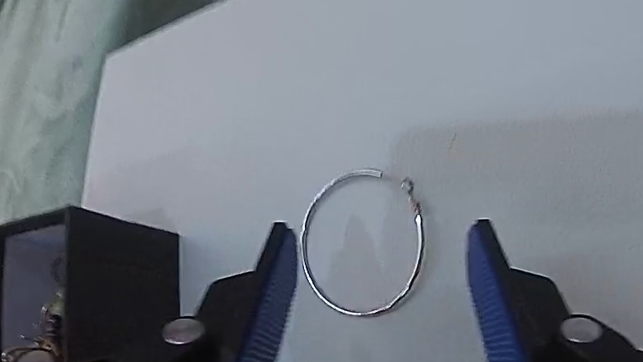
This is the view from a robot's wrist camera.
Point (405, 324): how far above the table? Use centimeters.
It's 0.0 centimetres up.
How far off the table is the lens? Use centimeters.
The camera is at 15.6 centimetres.
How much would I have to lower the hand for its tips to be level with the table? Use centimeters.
The tips are 3.8 centimetres up.
